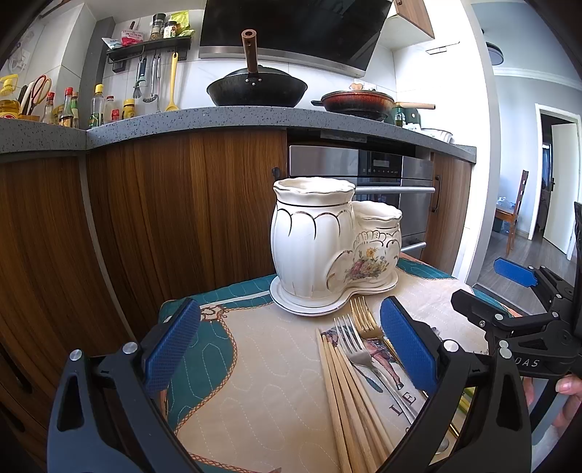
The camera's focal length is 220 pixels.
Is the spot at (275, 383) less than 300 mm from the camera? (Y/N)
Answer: Y
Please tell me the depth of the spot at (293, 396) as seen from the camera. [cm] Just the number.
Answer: 15.7
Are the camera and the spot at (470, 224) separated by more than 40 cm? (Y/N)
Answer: Y
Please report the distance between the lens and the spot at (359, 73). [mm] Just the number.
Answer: 978
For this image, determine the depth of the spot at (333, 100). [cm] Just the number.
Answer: 77.9
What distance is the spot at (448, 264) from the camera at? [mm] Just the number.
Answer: 1004
